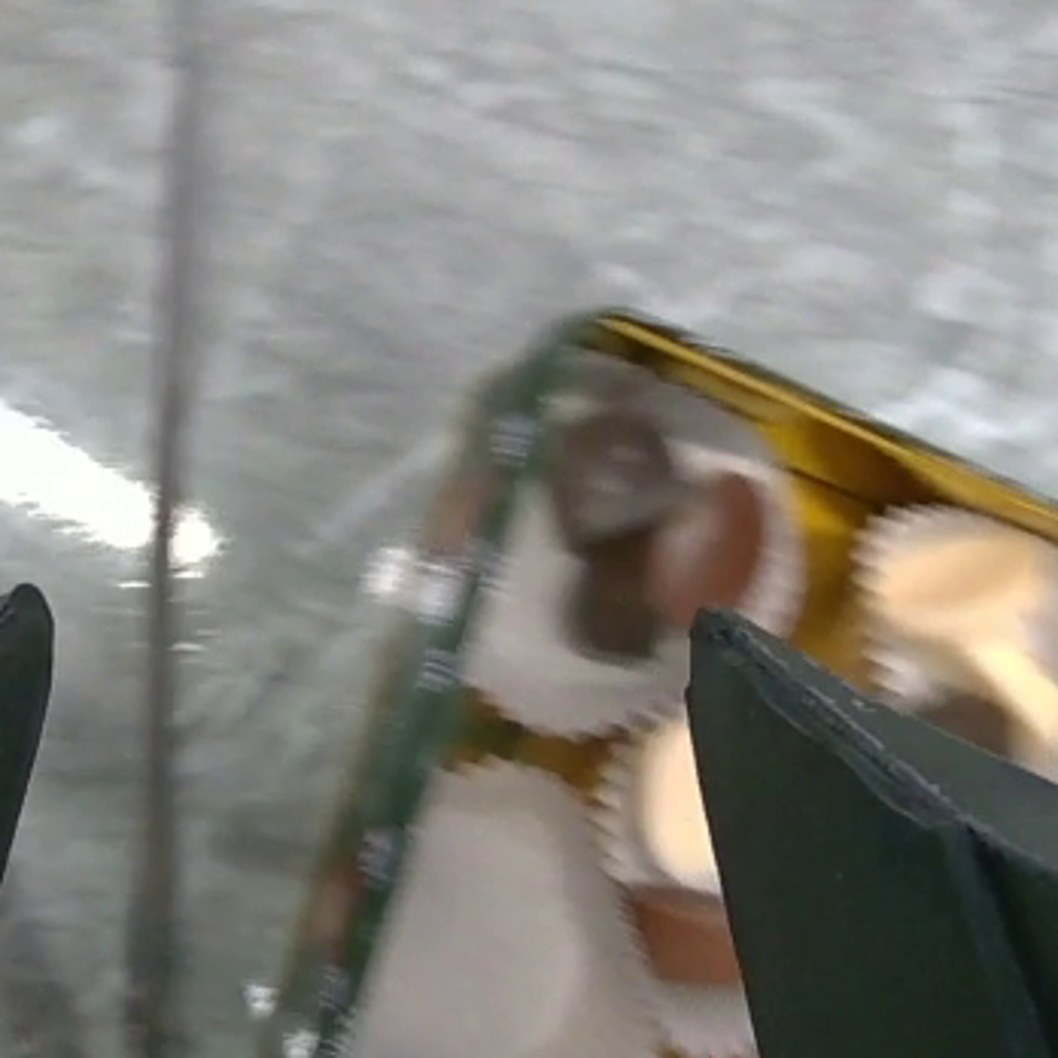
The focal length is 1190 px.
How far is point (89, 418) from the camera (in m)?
0.252
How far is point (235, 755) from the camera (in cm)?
25.2
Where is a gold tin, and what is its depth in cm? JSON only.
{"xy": [858, 466], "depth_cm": 27.1}
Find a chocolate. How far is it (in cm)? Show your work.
Pixel: (703, 563)
Edges: (672, 621), (743, 479)
Size in pixels = sqrt((743 - 672)^2 + (621 - 479)^2) = 159 px
Physical size ≈ 3.6 cm
Depth = focal length * physical size / size in pixels = 1190 * 3.6 / 159 = 26.9 cm
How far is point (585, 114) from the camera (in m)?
0.294
